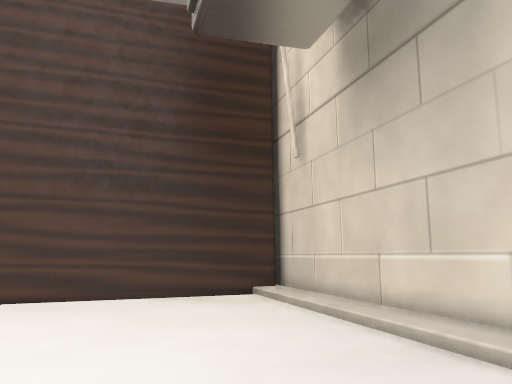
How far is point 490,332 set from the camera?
56.3 centimetres

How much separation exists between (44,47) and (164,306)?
857 mm

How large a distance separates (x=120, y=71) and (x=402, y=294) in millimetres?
1053

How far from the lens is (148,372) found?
0.468 meters

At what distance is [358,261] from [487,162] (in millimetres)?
404

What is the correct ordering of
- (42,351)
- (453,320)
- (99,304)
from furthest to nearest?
(99,304), (453,320), (42,351)

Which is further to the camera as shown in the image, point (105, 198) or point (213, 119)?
point (213, 119)

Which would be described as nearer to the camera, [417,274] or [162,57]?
[417,274]

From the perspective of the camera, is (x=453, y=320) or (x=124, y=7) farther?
(x=124, y=7)

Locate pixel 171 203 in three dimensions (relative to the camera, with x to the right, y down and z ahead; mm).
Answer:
(-261, 36, 1359)

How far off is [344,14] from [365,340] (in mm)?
775

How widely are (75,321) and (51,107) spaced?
28.46 inches

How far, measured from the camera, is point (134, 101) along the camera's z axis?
1370mm

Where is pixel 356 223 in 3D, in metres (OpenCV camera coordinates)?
(0.223, 0.070, 0.978)

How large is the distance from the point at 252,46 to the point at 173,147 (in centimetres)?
45.4

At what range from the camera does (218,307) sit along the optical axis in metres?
1.031

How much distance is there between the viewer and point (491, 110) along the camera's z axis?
2.043ft

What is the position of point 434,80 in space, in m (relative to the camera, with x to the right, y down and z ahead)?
(0.300, -0.188, 0.741)

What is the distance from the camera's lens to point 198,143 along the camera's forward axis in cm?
140.9

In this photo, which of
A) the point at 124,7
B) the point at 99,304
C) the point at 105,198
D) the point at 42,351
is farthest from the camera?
the point at 124,7

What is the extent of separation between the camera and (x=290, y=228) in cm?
136.8

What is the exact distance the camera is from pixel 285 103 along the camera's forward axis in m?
1.442

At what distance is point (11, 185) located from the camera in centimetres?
123.9
